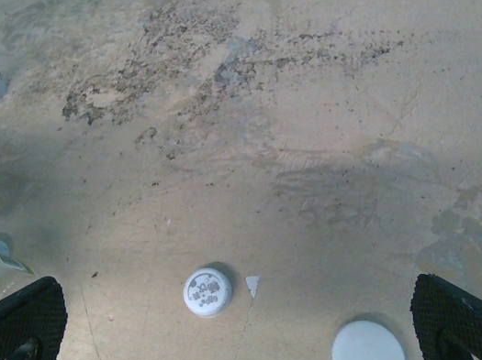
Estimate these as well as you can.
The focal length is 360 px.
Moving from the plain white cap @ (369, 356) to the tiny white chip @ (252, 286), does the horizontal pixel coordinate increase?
no
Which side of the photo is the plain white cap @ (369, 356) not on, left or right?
left
